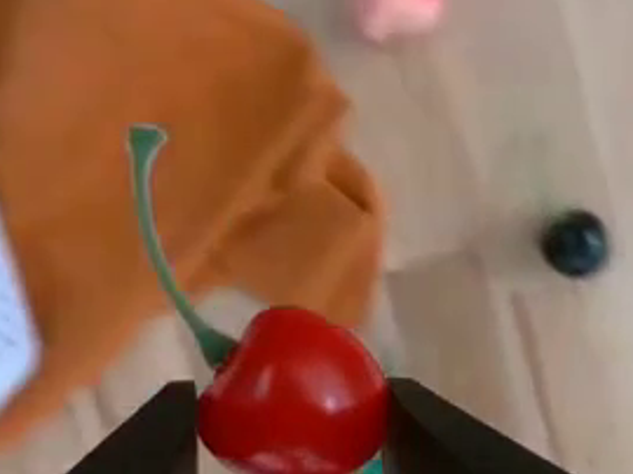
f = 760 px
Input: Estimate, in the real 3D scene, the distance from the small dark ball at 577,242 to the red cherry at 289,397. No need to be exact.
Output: Around 21 cm, point to point.
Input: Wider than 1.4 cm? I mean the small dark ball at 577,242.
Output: yep
